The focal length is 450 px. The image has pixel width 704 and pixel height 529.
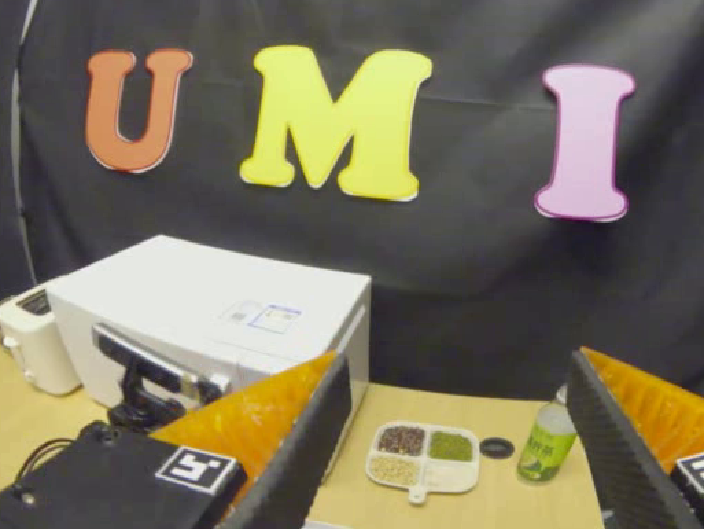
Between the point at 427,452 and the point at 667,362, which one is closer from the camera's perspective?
the point at 427,452

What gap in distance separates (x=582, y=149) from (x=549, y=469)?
0.593 meters

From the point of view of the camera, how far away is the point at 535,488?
519mm

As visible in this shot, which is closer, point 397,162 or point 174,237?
point 397,162

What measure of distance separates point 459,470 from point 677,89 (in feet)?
2.640

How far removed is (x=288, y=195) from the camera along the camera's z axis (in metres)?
0.837

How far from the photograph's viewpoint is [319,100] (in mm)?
756

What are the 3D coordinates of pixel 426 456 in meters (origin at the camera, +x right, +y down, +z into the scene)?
(0.092, 0.333, 0.597)

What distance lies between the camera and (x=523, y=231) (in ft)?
2.421

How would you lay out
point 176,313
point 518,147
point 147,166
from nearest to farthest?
point 176,313 → point 518,147 → point 147,166

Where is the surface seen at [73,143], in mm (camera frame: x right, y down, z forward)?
(-768, -307, 955)

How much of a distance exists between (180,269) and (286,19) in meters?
0.550

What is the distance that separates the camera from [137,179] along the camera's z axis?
3.027 feet

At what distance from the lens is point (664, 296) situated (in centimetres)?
69.6

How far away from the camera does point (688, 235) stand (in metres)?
0.641

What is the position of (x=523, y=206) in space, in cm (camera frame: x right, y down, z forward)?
(30.1, -11.1, 72.3)

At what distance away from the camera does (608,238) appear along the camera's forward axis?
694mm

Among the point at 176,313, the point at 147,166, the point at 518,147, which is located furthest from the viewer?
the point at 147,166

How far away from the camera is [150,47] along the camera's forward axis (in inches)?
31.61

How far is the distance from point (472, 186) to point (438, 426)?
47.3 centimetres

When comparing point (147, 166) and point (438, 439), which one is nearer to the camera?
point (438, 439)

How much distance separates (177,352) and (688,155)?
0.879 meters

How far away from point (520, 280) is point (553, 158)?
0.866ft
